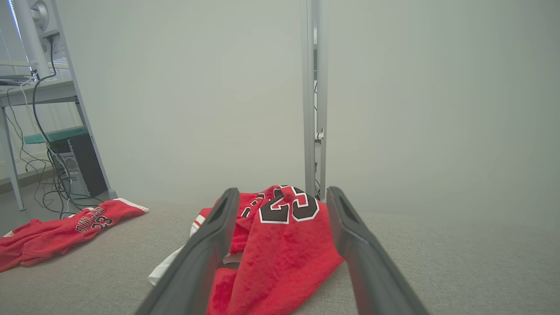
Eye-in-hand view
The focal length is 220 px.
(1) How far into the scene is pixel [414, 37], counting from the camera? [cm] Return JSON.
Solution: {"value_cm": 56.2}
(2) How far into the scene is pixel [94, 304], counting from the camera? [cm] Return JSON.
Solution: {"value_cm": 26.0}
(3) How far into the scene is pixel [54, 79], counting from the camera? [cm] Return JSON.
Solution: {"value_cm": 103.3}
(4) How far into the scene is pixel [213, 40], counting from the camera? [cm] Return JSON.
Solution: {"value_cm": 69.8}
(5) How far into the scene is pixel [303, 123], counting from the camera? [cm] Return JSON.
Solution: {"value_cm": 71.7}
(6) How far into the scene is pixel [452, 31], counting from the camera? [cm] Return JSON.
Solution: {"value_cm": 53.4}
